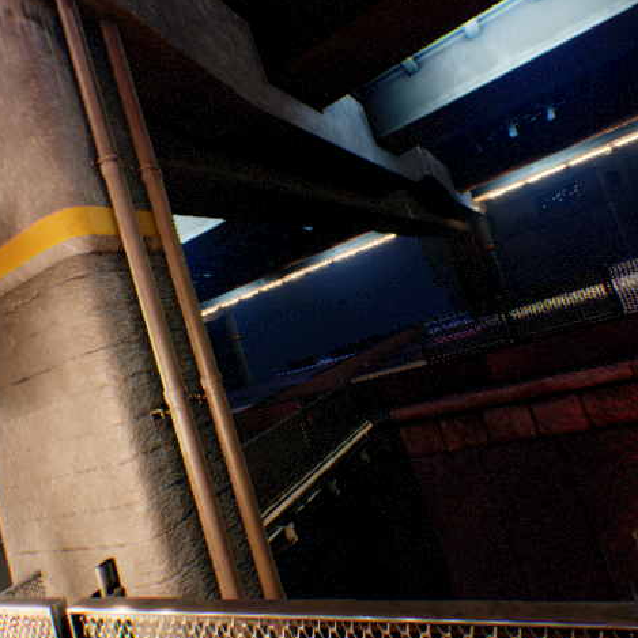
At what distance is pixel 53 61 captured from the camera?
4.76 m

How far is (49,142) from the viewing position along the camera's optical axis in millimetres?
4624

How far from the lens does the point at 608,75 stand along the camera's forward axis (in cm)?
1727

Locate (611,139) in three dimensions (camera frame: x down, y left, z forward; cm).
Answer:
(-1001, -1628, 2275)

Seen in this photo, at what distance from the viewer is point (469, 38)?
10656 millimetres

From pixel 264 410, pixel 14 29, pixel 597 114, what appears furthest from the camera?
pixel 597 114

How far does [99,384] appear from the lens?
4.67 m

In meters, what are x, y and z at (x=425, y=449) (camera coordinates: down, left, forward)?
(3.63, -3.03, 12.63)

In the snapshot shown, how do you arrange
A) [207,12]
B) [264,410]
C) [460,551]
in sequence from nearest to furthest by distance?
[207,12] → [460,551] → [264,410]

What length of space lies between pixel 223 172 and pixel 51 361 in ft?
16.0

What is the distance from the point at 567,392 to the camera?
417 inches

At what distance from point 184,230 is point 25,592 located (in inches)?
520

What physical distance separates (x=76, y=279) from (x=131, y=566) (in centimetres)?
297

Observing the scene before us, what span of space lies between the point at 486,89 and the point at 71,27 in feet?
33.3

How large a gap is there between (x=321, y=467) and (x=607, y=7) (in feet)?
41.6

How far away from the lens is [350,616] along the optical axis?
1.33 m

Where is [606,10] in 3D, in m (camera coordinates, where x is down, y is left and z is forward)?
(-7.26, -6.75, 9.32)

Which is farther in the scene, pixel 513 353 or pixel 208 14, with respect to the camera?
pixel 513 353

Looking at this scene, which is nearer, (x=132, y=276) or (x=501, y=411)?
(x=132, y=276)

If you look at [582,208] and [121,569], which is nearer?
[121,569]

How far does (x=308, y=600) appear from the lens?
1.47 metres

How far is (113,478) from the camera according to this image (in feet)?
15.4

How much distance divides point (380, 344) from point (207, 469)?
2279cm
